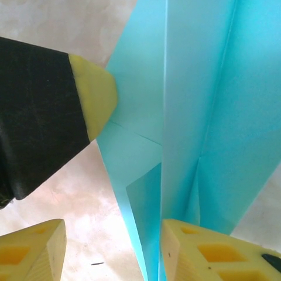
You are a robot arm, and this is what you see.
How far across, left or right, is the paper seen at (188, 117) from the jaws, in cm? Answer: Close to 3.5 centimeters to the right.
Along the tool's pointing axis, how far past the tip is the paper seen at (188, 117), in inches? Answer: Approx. 1.3 inches.
